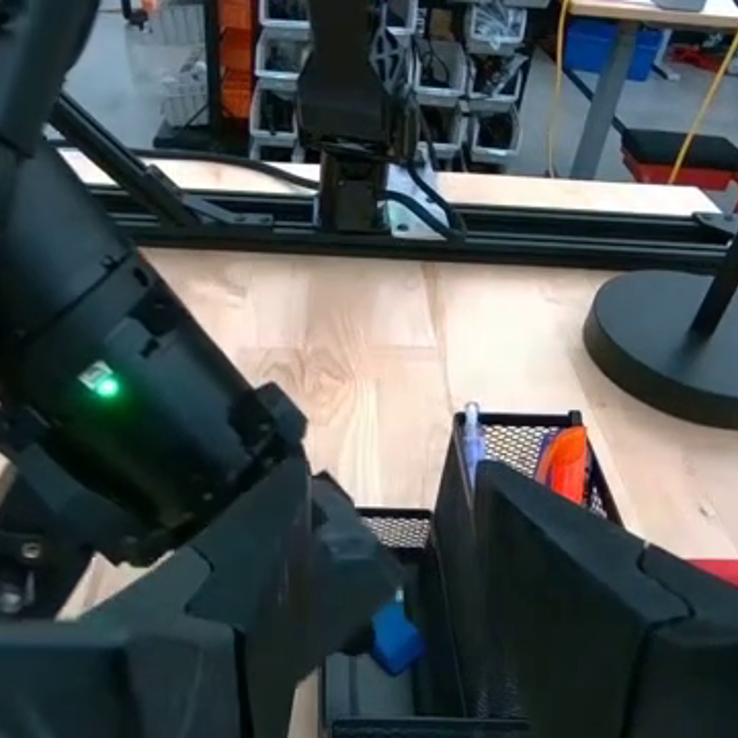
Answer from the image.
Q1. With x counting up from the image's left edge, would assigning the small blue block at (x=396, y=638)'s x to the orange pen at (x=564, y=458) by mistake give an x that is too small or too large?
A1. too small

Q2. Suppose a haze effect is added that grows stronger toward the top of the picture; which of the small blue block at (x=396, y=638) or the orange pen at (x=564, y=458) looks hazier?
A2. the orange pen

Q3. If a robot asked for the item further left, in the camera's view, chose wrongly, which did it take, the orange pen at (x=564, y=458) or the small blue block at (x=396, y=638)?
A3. the orange pen

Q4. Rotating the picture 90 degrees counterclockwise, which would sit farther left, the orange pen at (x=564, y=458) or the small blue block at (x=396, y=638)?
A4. the orange pen

